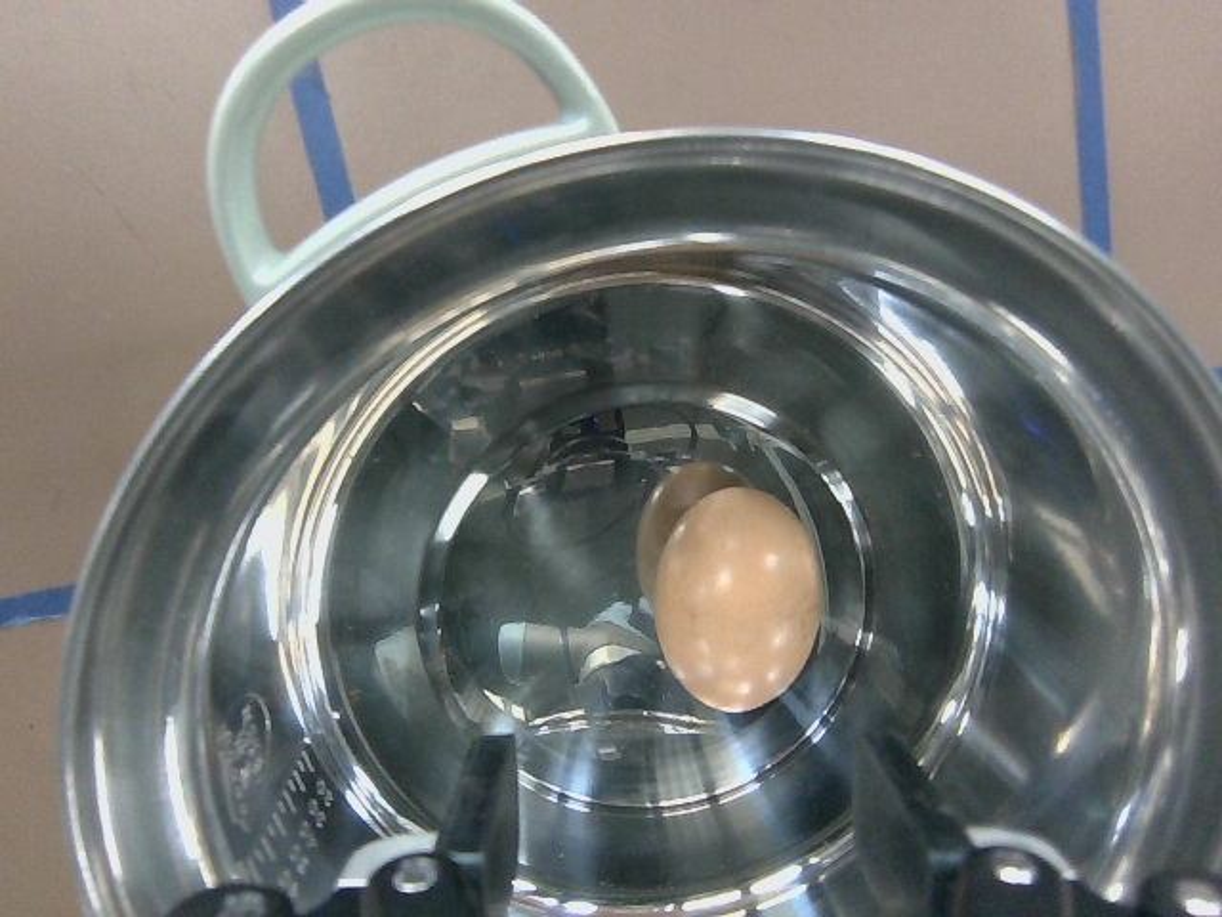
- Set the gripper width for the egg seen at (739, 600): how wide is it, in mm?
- 45 mm
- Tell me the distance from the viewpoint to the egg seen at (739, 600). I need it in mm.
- 226 mm
